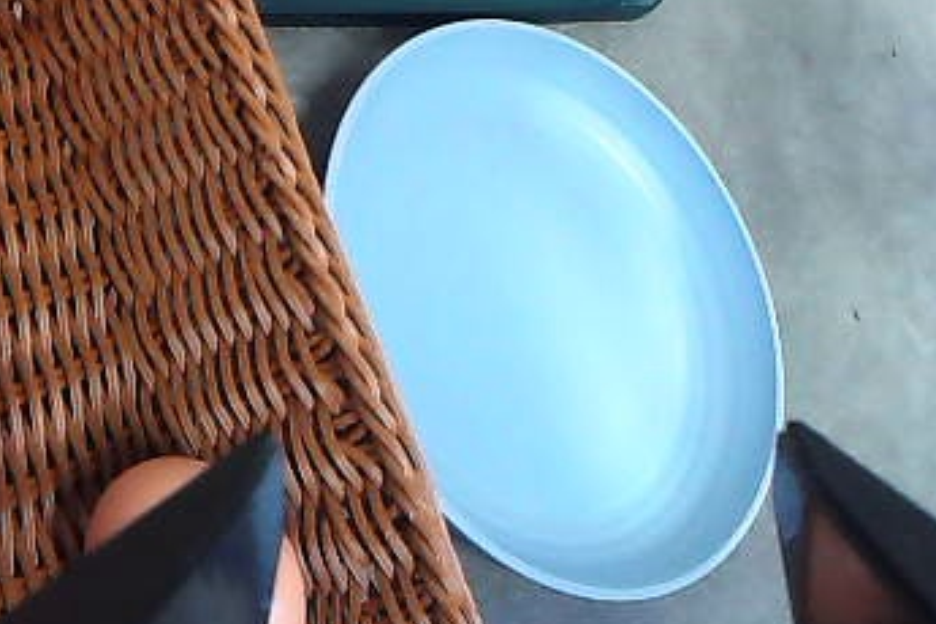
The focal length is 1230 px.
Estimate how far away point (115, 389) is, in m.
0.31
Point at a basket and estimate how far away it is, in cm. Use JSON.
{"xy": [69, 126], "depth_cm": 33.0}
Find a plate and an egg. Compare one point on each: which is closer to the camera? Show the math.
Plate: pixel (546, 240), depth ≈ 45.3 cm
Egg: pixel (142, 478), depth ≈ 28.3 cm
Compare the depths: 28.3 < 45.3
Answer: egg
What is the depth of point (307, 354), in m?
0.30
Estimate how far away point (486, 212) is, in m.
0.44
